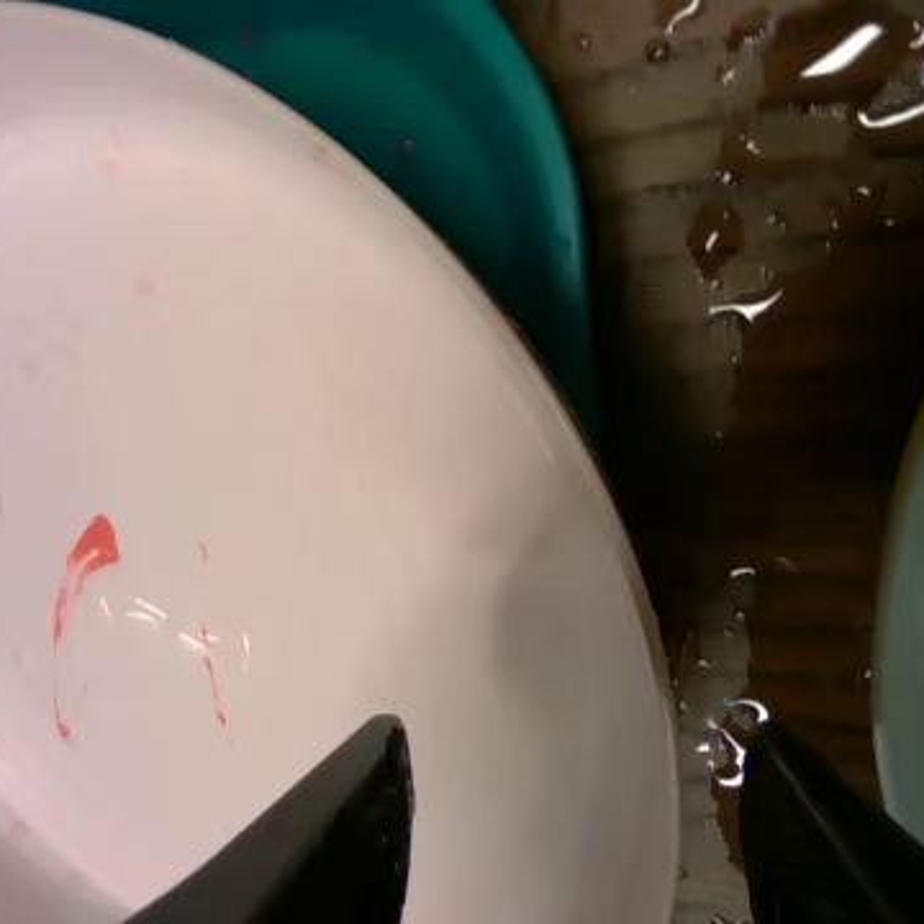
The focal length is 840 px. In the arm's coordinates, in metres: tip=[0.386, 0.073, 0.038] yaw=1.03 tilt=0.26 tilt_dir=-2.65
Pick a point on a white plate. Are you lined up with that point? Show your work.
White plate: at (188, 355)
Going straight down, the gripper lands at: (614, 649)
Gap right in the picture ≈ -0.072 m
Gap up in the picture ≈ 0.037 m
Picture right, in the arm's axes = (cos(yaw), sin(yaw)) = (cos(1.03), sin(1.03)) = (0.515, 0.857)
Picture up, in the arm's axes = (-sin(yaw), cos(yaw)) = (-0.857, 0.515)
Move = gap right × picture right + gap up × picture up = -0.072 × (0.515, 0.857) + 0.037 × (-0.857, 0.515) = (-0.069, -0.043) m
Goal = tip + move = (0.386, 0.073) + (-0.069, -0.043) = (0.317, 0.030) m
Length of the move = √((-0.069)² + (-0.043)²) = 0.081 m
Lined up (within 0.02 m)? 0.081 ≥ 0.02, so no
